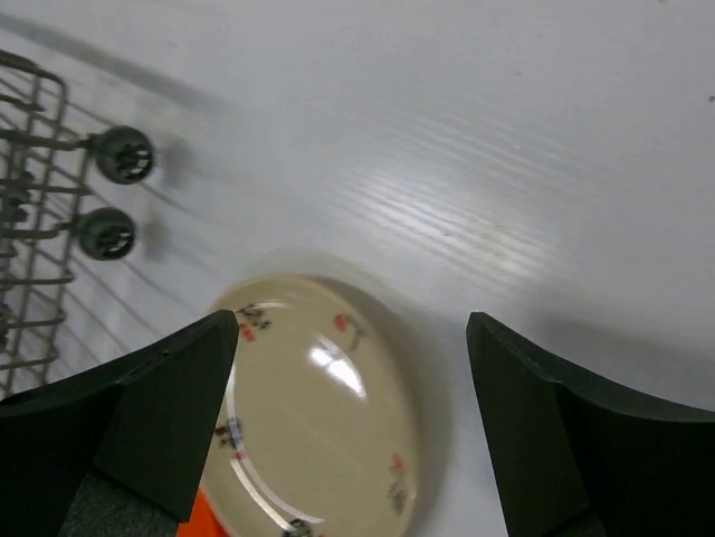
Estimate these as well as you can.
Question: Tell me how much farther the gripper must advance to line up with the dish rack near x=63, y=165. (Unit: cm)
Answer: 21.3

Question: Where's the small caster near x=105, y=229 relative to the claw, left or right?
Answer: left

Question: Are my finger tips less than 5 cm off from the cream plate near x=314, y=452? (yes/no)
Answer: no

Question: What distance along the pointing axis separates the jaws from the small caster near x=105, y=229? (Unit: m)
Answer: 0.108

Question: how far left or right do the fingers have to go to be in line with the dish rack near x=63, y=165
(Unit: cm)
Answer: left by 24.9

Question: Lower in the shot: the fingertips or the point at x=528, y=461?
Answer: the point at x=528, y=461

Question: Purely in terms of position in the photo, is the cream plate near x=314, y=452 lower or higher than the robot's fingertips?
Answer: lower

